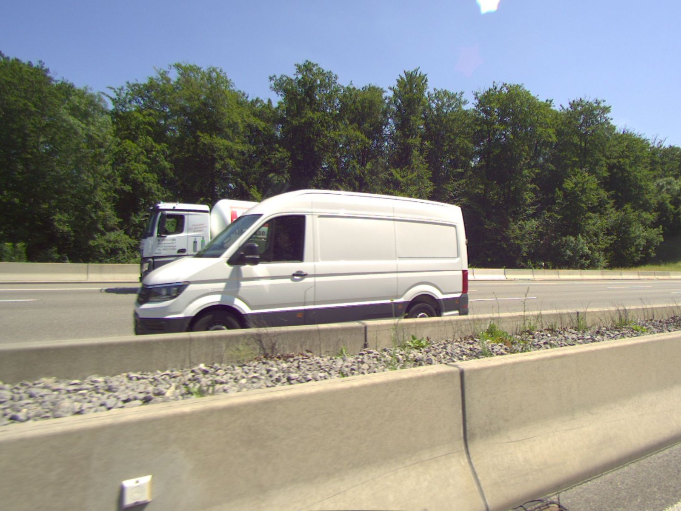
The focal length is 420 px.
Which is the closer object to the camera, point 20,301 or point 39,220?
point 20,301

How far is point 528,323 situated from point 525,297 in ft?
13.3

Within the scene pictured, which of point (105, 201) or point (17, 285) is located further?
point (105, 201)

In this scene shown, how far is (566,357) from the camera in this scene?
10.1 feet

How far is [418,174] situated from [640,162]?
46984mm

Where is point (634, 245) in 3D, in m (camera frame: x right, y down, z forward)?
(46.66, -1.61, 64.26)

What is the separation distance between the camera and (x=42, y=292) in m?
13.4

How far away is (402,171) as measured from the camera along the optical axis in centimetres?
6462

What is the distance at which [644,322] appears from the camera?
603 cm

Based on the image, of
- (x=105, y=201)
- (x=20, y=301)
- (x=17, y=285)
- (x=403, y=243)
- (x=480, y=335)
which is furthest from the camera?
(x=105, y=201)

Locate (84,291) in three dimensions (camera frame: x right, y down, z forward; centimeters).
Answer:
(-843, 113, 1432)

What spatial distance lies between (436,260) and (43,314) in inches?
327

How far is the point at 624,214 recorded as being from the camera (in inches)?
2536

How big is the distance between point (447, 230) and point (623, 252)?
228ft

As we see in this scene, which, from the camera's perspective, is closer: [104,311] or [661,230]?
[104,311]

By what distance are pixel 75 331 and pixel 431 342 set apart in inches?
256

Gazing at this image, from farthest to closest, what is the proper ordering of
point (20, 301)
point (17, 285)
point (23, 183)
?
point (23, 183) → point (17, 285) → point (20, 301)

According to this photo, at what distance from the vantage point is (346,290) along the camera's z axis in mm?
6916

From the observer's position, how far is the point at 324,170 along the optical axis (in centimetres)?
5428

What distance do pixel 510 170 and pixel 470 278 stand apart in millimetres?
60696

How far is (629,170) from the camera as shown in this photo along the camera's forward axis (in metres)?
68.7

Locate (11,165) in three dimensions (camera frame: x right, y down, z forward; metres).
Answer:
(-31.62, -8.35, 42.14)

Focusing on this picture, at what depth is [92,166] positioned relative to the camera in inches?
1604
